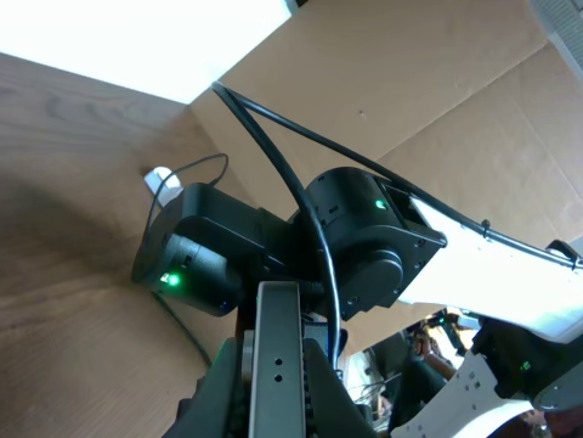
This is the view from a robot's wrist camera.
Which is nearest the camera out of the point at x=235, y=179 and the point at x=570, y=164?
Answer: the point at x=570, y=164
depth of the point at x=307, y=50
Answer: 97.2 cm
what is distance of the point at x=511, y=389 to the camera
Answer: 35.3 cm
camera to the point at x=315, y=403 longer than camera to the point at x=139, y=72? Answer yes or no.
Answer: no
